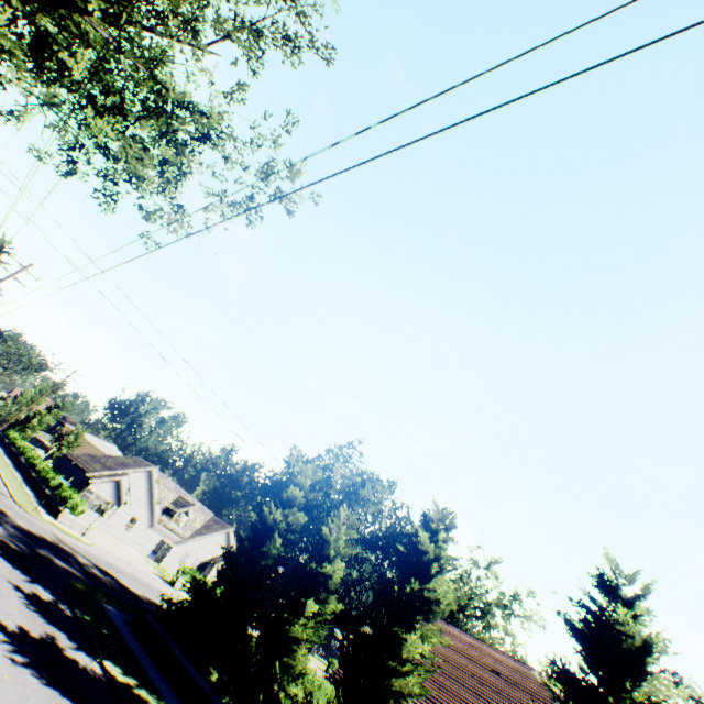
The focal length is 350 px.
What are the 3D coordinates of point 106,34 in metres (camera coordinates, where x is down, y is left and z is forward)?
(-10.88, 8.42, 12.06)

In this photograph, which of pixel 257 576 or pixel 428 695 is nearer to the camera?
pixel 428 695

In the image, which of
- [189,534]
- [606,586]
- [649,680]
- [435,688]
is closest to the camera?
[649,680]

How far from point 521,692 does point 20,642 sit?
727 inches

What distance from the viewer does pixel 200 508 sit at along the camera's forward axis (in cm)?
5066

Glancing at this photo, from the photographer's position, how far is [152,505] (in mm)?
41562

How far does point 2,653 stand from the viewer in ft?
30.1

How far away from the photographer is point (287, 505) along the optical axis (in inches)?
771

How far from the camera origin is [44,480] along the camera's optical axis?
35219mm

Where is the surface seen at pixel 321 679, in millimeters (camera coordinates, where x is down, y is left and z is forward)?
(23591, 2181, 25375)

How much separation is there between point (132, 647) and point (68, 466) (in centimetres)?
3455

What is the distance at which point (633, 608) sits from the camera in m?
10.8

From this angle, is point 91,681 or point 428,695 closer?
point 91,681

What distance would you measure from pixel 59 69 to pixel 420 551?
26.1m

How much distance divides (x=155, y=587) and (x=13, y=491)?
42.7 feet

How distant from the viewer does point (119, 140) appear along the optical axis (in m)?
15.5

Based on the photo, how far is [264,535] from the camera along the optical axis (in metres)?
19.1

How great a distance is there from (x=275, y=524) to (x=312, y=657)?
57570 millimetres

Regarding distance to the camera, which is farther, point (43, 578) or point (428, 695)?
point (43, 578)

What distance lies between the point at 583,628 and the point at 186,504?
45721mm

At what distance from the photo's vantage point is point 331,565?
648 inches

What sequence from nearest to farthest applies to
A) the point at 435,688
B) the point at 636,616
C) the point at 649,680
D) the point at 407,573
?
1. the point at 649,680
2. the point at 636,616
3. the point at 407,573
4. the point at 435,688

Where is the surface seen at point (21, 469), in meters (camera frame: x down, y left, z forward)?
(12.52, 35.33, 37.62)
